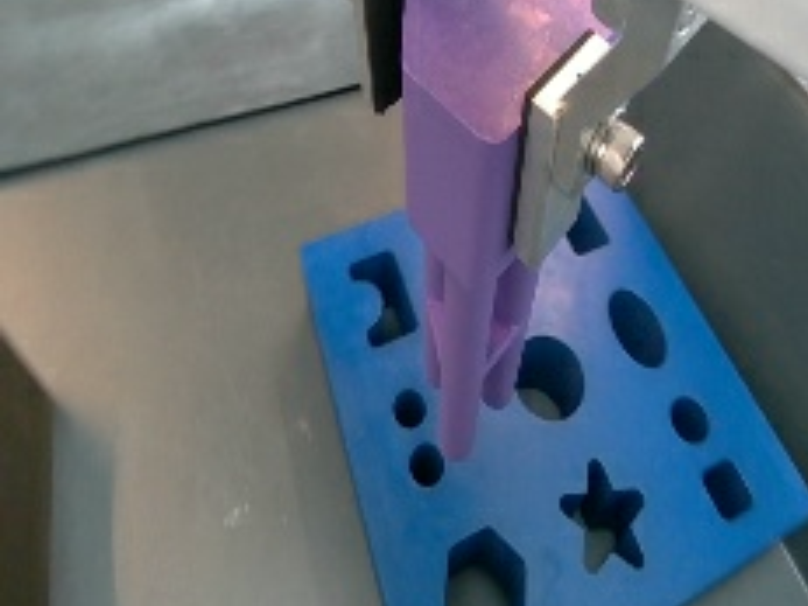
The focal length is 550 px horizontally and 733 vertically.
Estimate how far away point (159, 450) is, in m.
0.339
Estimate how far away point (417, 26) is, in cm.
13.0
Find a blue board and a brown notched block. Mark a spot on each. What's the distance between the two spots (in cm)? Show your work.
Blue board: pixel (655, 453), depth ≈ 30.4 cm
Brown notched block: pixel (26, 411), depth ≈ 31.3 cm
Difference across the image ≈ 36.1 cm
Depth difference = 31.3 - 30.4 = 0.9 cm
Total distance = √(difference across the image² + depth difference²) = √(36.1² + 0.9²) = 36.1 cm
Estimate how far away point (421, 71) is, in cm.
12.3
